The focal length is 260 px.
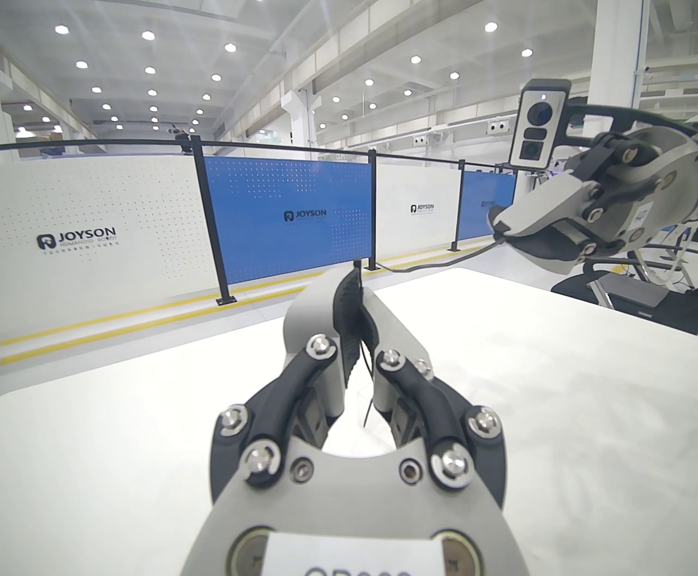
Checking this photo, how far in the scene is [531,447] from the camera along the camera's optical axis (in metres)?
0.247

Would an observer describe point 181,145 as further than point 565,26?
No

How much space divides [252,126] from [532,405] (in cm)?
692.6

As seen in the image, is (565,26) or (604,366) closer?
(604,366)

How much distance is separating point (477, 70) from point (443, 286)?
19.097 feet

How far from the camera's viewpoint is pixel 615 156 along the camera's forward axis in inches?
6.40

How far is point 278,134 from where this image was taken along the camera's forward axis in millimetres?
5553

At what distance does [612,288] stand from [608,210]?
928 mm

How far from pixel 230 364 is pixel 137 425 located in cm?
12.5

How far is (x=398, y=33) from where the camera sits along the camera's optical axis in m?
3.981

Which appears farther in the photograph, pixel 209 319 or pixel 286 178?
pixel 286 178

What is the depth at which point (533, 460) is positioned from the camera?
0.233m

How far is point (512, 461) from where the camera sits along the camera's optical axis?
235 millimetres

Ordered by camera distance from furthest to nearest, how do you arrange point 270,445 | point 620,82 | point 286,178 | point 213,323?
point 620,82, point 286,178, point 213,323, point 270,445

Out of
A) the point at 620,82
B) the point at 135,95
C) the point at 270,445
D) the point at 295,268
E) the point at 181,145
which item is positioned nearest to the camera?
the point at 270,445

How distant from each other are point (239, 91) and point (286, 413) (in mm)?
6732

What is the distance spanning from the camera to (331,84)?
490.2 cm

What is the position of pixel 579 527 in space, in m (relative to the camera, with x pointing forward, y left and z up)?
(0.176, -0.172, -0.184)

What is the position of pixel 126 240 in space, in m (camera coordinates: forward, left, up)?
(1.546, 1.419, 0.298)

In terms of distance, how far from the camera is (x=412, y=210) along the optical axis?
284.4 centimetres

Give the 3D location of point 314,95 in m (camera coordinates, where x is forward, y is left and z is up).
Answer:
(4.857, 0.796, 3.687)

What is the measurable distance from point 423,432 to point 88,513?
294 mm

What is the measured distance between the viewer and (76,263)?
1443 mm
